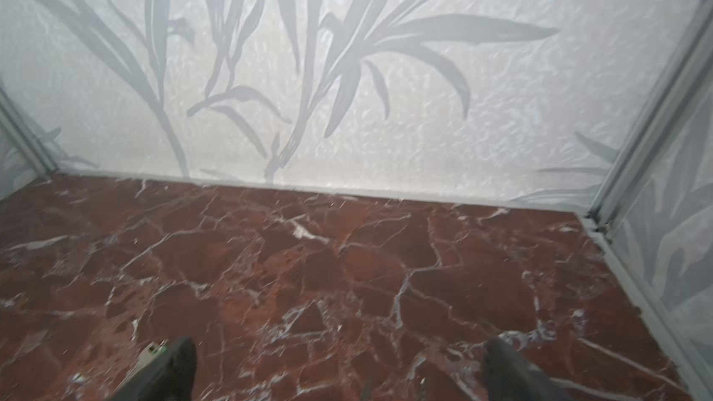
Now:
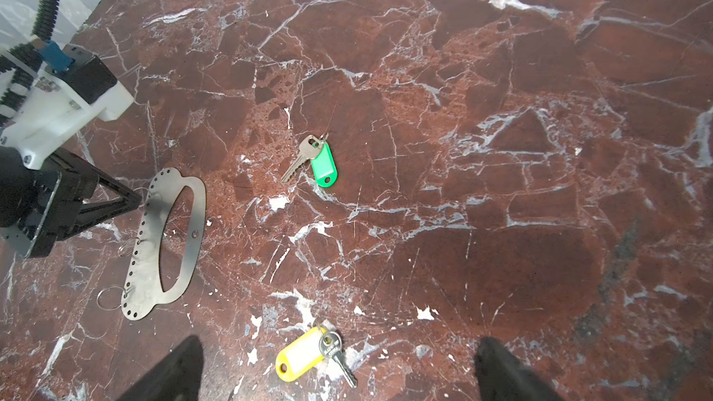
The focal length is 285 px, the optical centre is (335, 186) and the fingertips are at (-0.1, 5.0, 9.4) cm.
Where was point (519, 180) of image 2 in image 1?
[306, 355]
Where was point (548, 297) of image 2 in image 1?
out of view
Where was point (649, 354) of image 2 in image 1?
out of view
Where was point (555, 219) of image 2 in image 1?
[327, 381]
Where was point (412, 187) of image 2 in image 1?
[232, 376]
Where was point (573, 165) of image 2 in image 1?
[337, 338]
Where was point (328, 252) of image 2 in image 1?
out of view
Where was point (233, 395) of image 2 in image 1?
out of view
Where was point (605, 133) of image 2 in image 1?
[353, 313]
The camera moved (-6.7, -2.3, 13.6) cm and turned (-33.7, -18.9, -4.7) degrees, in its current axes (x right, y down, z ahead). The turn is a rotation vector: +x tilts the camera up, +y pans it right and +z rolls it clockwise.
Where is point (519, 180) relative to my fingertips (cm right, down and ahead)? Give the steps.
In image 1: (306, 355)
Lens distortion: small
Corrected for the turn = (306, 355) rotated by (33.7, 18.9, 4.7) degrees = (396, 172)
Shift in x = 396 - 519 = -123 px
Pixels from centre = 396 - 335 = 61 px
Depth = (focal length * move right - pixels from centre * move ahead) / shift = (285 * (-6.7) - 61 * 13.6) / (-123) = (-1909.5 - 829.6) / (-123) = -2739.1 / (-123) = 22.3 cm
Right of the camera = (x - centre x) * depth / focal length = (519 - 335) * 22.3 / 285 = 14.4 cm
Down from the camera = (y - centre y) * depth / focal length = (180 - 186) * 22.3 / 285 = -0.5 cm
From the fingertips = (right, down, depth) - fingertips = (14.4, -0.5, 22.3) - (-0.1, 5.0, 9.4) = (14.5, -5.5, 12.9) cm
If I closed now, would that point be between the fingertips? no
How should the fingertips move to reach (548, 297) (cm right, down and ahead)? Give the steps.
In image 1: out of view, so can't triangulate
Depth by eye: about 19.4 cm
Right of the camera: about 14.5 cm
Down from the camera: about 7.1 cm
From the fingertips = (right, down, depth) - fingertips = (14.5, 7.1, 19.4) - (-0.1, 5.0, 9.4) = (14.6, 2.1, 10.0) cm
If I closed now, would that point be between the fingertips? no
